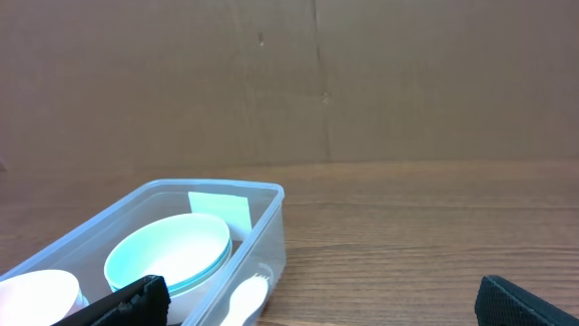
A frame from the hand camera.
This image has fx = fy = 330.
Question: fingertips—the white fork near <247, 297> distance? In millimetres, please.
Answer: 256

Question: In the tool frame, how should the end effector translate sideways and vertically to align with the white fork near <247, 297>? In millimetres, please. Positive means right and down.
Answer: -71, 175

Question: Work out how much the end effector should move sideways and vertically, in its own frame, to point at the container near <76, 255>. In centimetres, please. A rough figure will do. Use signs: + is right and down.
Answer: -23, 13

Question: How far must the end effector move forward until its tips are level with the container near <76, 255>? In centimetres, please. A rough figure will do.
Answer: 17

